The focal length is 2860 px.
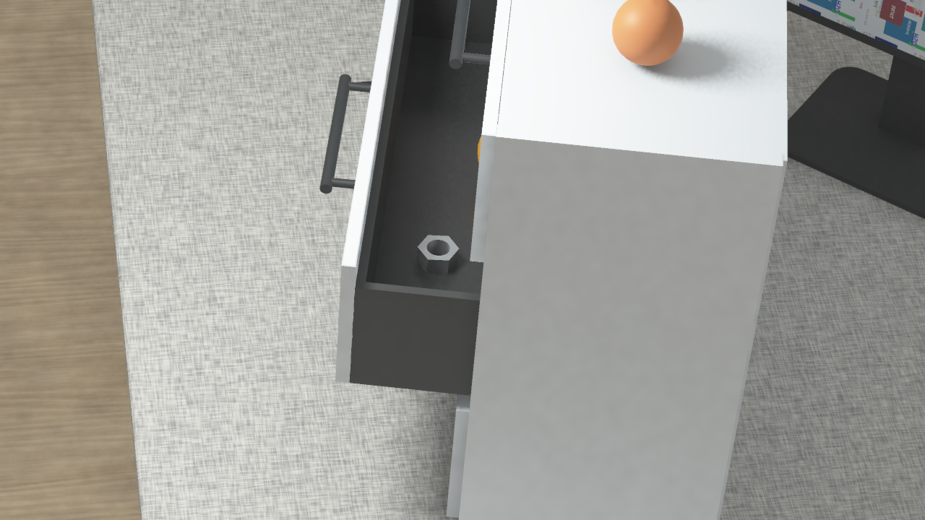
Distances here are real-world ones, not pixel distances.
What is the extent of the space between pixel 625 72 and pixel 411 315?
279mm

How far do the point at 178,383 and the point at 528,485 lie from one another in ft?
1.250

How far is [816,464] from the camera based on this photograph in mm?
2636

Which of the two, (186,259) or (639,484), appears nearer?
(639,484)

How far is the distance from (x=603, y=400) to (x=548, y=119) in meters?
0.284

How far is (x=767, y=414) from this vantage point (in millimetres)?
2679

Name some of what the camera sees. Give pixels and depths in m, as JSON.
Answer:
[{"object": "ball", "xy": [647, 31], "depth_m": 2.243}]

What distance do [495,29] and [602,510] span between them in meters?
0.441

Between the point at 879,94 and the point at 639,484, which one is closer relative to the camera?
the point at 639,484

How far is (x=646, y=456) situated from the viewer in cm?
243.0

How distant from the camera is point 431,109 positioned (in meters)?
2.704

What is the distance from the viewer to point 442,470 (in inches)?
102.32

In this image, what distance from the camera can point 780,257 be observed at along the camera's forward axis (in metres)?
2.841

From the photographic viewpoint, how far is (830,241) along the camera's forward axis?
2.864 meters

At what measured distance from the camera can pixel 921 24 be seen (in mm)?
2864

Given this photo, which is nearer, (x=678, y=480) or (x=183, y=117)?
(x=678, y=480)

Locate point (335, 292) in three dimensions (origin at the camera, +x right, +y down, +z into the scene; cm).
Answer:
(-12.2, 3.2, 276.1)

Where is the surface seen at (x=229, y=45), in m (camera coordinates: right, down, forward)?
(-0.247, -0.227, 3.029)
